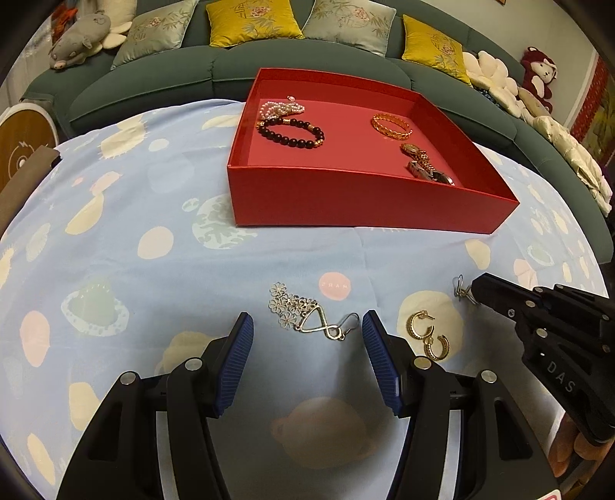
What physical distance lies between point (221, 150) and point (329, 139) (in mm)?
112

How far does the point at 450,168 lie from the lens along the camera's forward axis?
0.789ft

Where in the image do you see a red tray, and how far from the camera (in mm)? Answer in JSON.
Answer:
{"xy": [346, 200], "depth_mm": 142}

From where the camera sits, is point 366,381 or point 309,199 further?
point 309,199

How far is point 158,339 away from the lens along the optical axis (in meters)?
0.109

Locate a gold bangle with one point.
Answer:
(390, 126)

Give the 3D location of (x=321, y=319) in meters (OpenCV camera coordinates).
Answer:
(0.007, 0.034, 0.130)

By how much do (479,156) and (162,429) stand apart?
345 mm

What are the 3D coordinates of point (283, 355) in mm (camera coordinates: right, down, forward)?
(-13, 50, 116)

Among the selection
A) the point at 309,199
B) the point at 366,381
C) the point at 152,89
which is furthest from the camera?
the point at 152,89

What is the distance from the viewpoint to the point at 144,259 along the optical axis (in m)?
0.133

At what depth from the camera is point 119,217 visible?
0.475 ft

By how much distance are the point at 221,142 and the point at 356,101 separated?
0.208 meters

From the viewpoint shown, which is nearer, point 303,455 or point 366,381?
point 303,455

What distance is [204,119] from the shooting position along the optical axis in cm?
23.5

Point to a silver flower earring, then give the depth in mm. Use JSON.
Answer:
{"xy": [304, 314], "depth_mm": 130}

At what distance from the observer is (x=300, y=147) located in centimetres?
21.2

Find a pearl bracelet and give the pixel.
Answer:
(281, 108)

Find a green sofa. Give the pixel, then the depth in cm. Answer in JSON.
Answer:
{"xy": [231, 62], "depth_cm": 55.2}

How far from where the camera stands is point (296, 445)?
0.297ft

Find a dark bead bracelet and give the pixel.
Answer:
(290, 133)

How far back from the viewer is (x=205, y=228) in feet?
0.502

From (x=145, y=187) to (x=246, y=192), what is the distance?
11.4 centimetres
